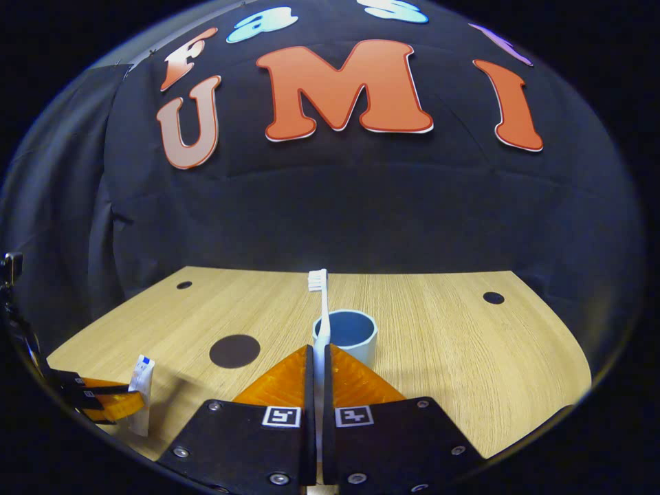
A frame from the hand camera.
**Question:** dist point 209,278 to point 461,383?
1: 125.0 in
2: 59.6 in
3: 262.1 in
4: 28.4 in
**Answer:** 4

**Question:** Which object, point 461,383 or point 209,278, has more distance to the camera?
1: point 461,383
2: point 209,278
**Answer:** 2

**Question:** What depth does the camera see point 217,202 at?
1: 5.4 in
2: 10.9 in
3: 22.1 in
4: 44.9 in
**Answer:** 3

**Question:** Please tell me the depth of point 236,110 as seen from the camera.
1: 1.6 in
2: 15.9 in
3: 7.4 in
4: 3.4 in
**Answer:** 2

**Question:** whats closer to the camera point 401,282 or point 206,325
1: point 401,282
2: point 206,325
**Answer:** 2

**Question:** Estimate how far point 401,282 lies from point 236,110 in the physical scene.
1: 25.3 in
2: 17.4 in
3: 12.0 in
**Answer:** 1

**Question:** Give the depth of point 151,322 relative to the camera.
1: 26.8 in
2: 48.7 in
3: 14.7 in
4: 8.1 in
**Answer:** 3

